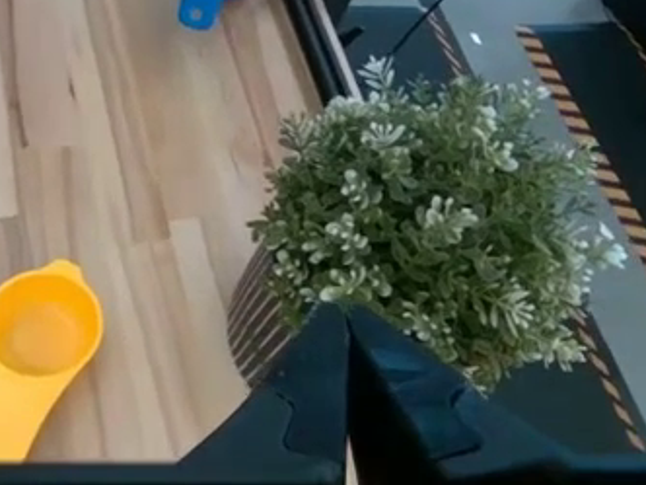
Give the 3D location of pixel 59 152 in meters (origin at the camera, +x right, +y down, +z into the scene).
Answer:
(-0.187, -0.064, 0.436)

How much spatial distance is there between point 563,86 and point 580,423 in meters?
1.104

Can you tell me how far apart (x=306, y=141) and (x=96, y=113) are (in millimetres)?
239

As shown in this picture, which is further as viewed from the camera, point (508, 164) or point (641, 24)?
point (641, 24)

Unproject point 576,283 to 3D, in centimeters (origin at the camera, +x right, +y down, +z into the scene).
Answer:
(10.7, 1.7, 27.3)

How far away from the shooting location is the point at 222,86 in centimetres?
51.5

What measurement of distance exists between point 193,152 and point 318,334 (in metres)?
0.406

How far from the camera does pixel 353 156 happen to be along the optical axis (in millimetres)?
274

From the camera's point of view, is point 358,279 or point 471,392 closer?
point 471,392

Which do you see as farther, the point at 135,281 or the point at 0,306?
the point at 135,281

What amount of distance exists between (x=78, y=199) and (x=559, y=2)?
2327 millimetres

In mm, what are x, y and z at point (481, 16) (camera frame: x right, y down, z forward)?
(532, -762, 2127)

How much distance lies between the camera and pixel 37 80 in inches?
17.89

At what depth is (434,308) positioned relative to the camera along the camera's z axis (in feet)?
0.884

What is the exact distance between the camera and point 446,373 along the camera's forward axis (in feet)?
0.260

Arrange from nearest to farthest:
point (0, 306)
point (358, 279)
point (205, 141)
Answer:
point (358, 279), point (0, 306), point (205, 141)

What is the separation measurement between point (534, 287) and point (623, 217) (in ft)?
6.020

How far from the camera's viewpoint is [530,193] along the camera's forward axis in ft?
0.882

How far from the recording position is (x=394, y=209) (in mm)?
276

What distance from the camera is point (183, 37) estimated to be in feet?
1.713

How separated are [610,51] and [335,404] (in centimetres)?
253.3

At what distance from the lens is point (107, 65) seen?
48.2 centimetres

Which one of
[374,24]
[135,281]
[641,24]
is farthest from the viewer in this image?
[641,24]
